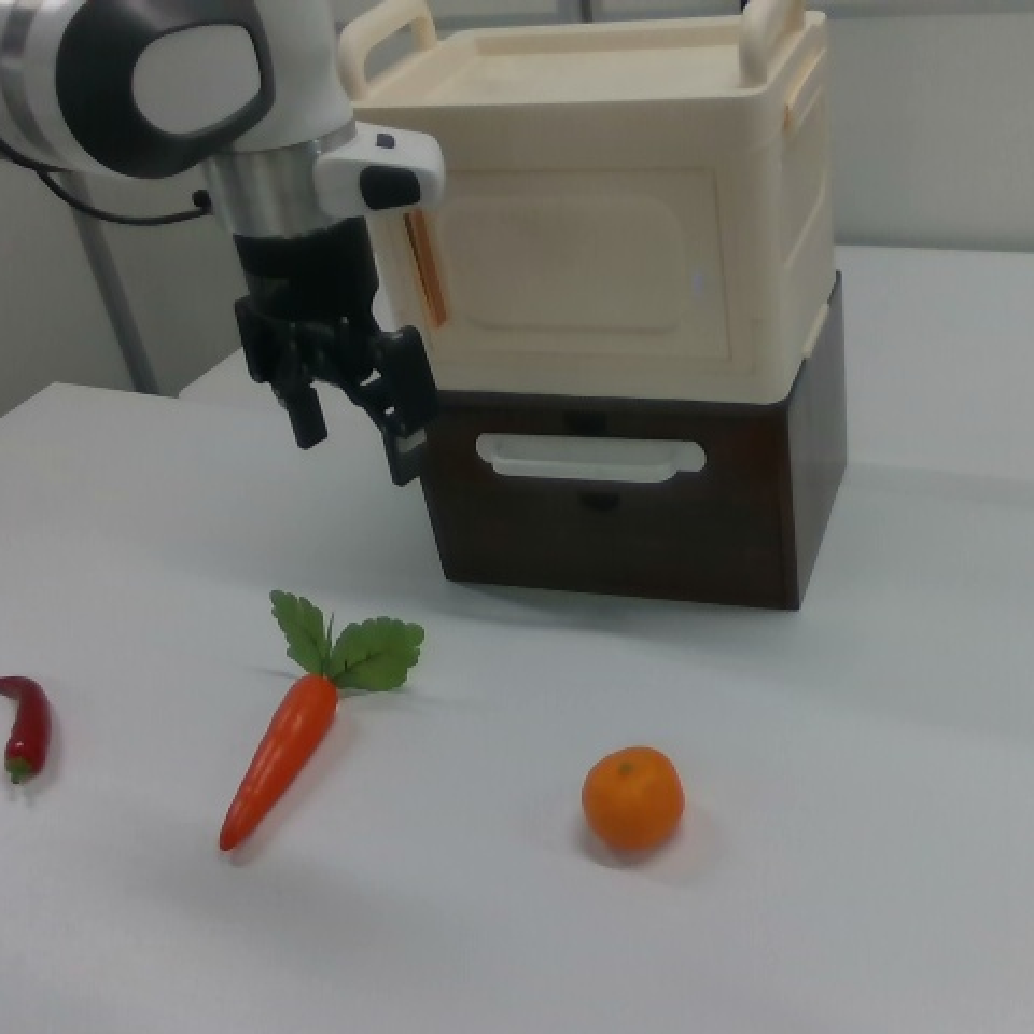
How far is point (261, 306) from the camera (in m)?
0.757
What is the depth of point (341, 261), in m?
0.743
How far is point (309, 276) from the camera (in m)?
0.737
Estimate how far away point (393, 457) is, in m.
0.800
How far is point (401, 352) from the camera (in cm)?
75.5
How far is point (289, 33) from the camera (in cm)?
66.6
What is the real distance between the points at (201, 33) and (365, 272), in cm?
17.8
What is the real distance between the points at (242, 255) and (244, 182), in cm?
5.6
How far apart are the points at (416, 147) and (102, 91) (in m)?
0.186
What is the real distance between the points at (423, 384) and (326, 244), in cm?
9.7
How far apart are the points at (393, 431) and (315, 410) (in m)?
0.103
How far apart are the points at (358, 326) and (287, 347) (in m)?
0.058
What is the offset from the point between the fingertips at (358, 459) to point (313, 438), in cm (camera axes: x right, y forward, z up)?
-3.4, 2.2, 1.5
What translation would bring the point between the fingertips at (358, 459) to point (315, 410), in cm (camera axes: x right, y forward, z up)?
-3.2, 1.7, 3.3
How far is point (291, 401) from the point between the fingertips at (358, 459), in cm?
5.7
